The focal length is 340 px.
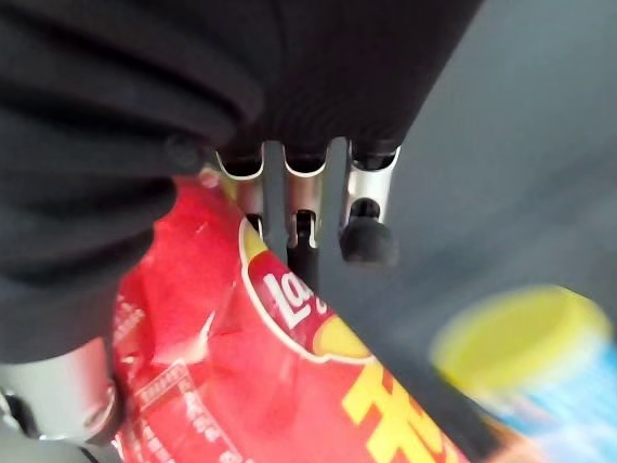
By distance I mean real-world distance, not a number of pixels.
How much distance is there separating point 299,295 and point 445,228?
289 mm

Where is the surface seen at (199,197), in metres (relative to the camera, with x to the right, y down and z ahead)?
(-0.036, -0.011, 0.111)

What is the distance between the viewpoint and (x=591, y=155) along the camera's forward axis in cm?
30.2

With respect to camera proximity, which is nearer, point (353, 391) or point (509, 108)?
point (353, 391)

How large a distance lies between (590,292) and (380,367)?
33.0 cm

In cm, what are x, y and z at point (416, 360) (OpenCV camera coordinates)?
(12.4, 14.9, 39.2)

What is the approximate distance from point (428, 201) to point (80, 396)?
0.33 metres

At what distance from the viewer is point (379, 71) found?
0.07m

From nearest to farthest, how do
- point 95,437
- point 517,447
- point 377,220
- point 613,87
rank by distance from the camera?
1. point 95,437
2. point 377,220
3. point 517,447
4. point 613,87

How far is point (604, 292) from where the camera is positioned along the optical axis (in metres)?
0.32

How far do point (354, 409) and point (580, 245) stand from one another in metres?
0.33

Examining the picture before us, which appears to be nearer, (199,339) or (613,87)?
(199,339)

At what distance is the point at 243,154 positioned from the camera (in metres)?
0.12

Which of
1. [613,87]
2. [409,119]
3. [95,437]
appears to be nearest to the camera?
[95,437]

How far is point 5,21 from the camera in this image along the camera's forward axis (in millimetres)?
36

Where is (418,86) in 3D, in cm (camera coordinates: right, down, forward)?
(2.5, -3.3, 8.1)

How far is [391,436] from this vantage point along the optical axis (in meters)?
0.08

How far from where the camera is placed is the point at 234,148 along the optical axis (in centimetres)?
11.1

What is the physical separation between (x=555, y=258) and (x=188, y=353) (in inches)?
13.86

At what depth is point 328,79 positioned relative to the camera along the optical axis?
7.6cm

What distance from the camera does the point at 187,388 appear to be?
0.270ft

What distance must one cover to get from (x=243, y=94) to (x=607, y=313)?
0.40 meters

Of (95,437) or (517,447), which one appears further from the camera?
(517,447)
